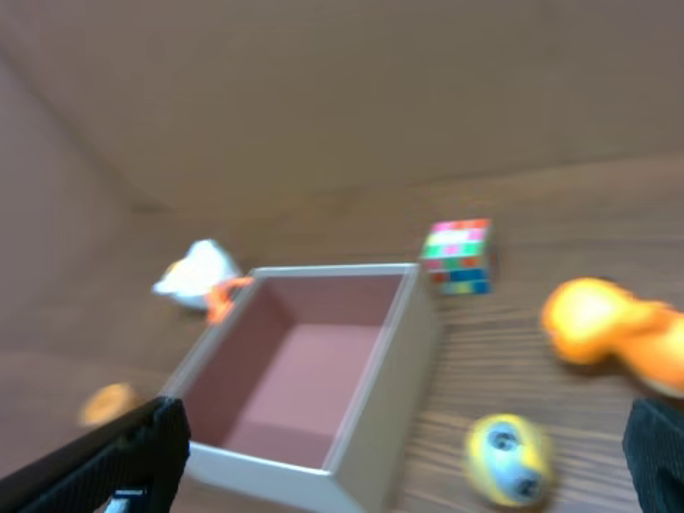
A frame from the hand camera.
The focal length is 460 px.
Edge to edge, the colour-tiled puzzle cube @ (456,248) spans 67 millimetres.
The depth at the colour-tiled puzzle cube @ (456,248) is 465 millimetres.
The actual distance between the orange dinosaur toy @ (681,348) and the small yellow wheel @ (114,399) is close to 564 millimetres.
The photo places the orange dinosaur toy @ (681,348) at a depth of 303 millimetres.
